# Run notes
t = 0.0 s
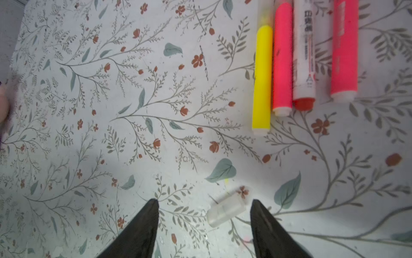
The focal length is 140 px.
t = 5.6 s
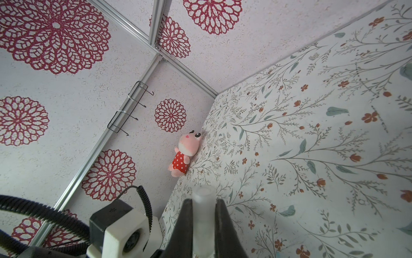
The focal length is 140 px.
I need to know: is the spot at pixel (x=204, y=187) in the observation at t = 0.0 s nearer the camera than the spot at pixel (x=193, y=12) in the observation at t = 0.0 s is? Yep
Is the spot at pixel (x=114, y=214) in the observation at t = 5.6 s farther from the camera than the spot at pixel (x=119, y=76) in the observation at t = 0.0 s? Nope
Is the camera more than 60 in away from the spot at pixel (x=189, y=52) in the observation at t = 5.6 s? Nope
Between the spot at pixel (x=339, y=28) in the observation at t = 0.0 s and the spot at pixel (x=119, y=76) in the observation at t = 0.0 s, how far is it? Around 10.6 in
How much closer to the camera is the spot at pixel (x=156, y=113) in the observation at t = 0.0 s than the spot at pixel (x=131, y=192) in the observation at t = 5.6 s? 18.7 in
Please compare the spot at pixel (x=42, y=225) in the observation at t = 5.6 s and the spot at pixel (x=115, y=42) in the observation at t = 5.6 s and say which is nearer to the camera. The spot at pixel (x=42, y=225) in the observation at t = 5.6 s
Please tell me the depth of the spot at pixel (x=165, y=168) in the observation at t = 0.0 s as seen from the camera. Around 6.9 in
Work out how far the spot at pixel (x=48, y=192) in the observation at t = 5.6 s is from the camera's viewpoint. Around 21.5 in
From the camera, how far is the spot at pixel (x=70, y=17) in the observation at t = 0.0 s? Around 12.5 in
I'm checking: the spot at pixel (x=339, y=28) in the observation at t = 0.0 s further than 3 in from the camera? Yep
